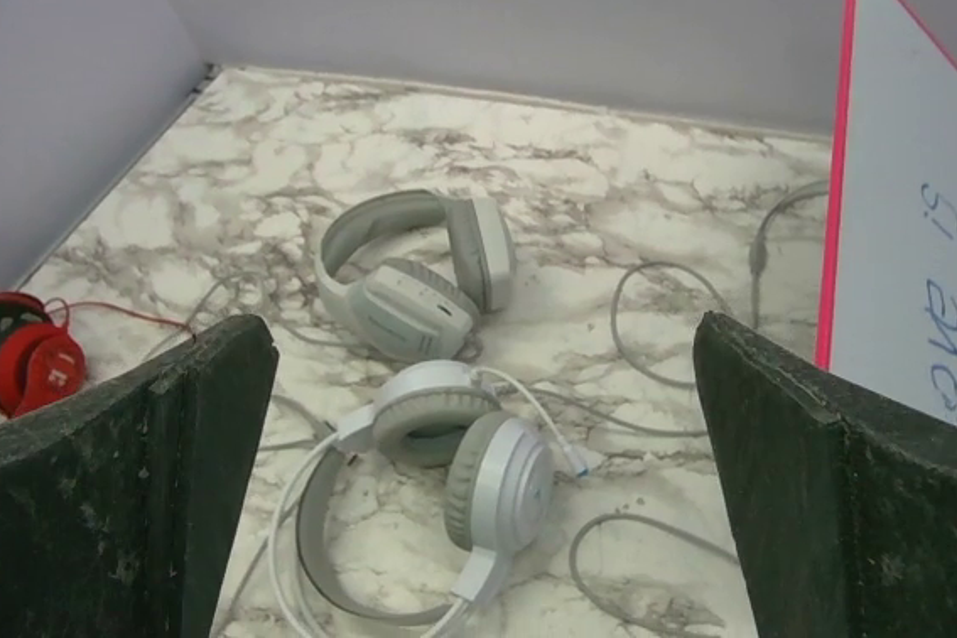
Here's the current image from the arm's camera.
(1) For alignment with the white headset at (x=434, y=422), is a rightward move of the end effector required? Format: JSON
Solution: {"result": false}
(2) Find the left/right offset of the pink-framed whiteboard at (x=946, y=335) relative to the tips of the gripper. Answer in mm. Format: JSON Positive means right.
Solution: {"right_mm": 270}
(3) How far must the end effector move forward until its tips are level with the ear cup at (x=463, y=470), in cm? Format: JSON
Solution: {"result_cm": 12.1}
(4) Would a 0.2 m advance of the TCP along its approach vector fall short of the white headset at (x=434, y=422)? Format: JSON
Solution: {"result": false}
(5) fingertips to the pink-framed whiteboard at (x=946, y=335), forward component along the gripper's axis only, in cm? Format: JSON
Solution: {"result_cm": 15.3}
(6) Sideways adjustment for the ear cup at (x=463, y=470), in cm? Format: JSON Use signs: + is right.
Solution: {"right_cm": -2.4}
